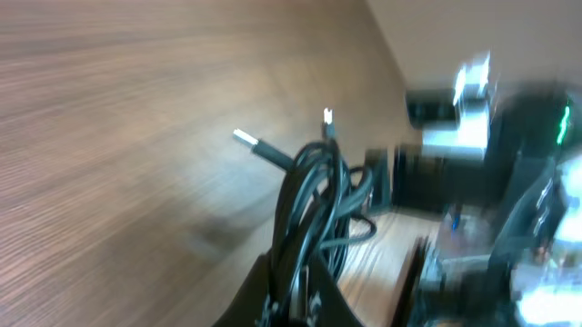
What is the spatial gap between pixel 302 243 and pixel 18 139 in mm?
235

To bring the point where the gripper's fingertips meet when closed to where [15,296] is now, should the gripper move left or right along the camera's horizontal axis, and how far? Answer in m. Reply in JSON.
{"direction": "left", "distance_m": 0.174}

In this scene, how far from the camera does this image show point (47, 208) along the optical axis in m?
0.208

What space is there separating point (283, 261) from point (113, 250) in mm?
203

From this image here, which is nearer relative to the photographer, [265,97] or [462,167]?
[462,167]

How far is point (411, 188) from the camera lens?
0.280 metres

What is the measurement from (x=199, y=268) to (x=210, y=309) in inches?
1.51

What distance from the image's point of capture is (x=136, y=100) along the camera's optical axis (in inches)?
10.92

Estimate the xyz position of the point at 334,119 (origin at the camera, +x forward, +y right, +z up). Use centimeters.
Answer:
(51.7, 7.4, 7.9)

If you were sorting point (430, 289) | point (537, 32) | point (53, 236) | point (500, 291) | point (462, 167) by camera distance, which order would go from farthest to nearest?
point (537, 32) → point (430, 289) → point (500, 291) → point (462, 167) → point (53, 236)

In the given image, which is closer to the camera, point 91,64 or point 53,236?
point 53,236

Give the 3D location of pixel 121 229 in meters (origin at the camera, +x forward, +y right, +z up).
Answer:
(0.237, -0.138, -0.053)

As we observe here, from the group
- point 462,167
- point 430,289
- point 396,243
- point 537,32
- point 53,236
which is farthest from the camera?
point 537,32

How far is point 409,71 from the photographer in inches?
33.56

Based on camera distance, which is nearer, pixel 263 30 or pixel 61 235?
pixel 61 235

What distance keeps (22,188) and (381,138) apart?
0.576m

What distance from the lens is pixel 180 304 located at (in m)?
0.252

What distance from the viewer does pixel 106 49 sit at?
270mm

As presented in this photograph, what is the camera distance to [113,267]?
226 mm

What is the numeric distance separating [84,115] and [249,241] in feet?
0.636

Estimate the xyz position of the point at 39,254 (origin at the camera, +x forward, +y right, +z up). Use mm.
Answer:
(198, -171, -61)

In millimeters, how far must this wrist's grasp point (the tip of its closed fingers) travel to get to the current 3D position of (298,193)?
25

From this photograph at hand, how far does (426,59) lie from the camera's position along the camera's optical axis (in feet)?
2.678

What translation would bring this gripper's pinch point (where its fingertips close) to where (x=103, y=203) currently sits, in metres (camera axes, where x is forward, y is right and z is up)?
(0.138, -0.149, 0.002)

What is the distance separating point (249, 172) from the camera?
1.145ft

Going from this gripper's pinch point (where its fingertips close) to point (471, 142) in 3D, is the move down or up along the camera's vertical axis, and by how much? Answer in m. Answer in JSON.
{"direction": "up", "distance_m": 0.052}

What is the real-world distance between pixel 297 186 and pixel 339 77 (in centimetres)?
51.3
